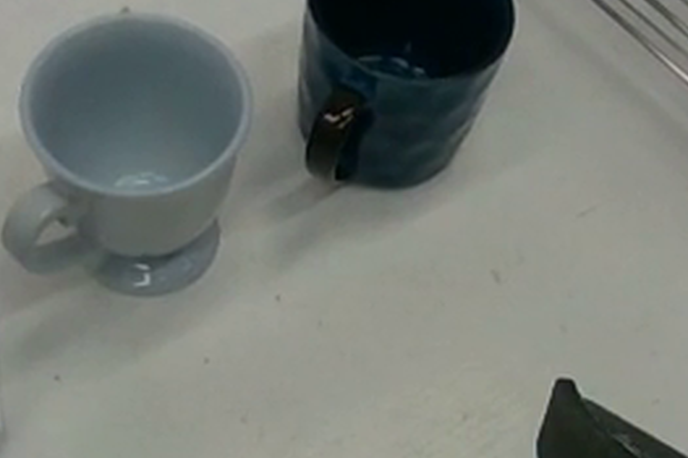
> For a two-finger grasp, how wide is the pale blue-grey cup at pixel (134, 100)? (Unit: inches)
~3.1 inches
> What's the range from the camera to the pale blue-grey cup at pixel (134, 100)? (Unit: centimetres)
~41.9 centimetres
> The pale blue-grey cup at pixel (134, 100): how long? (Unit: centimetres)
~11.0 centimetres
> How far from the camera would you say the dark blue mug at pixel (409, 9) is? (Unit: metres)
~0.480 metres
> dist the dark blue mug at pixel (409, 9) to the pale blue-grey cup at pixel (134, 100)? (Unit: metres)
~0.146 metres
